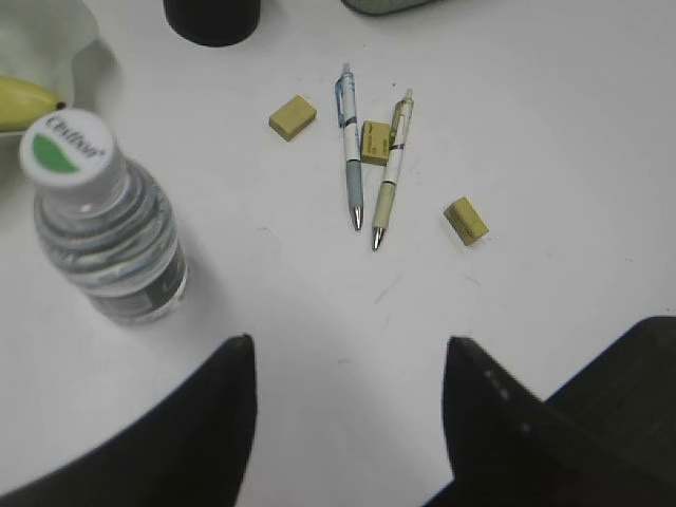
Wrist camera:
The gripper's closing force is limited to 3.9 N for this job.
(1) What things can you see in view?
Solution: I can see a clear bottle with a white cap, two pens, three small tan blocks, part of a white bowl with something yellow in it, and some dark objects at the edges.
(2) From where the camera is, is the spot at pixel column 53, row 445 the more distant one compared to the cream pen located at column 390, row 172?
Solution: nope
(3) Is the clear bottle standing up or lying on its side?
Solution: Standing upright.
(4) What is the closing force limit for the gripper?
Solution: The closing force limit is 3.9 N.
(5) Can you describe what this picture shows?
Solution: A gripper's dark fingers reach over a white table with a clear bottle, two pens and some small tan blocks on it.
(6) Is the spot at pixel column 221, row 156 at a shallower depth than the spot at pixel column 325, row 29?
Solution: yep
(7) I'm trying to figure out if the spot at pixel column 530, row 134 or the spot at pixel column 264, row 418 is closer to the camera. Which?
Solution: the spot at pixel column 264, row 418
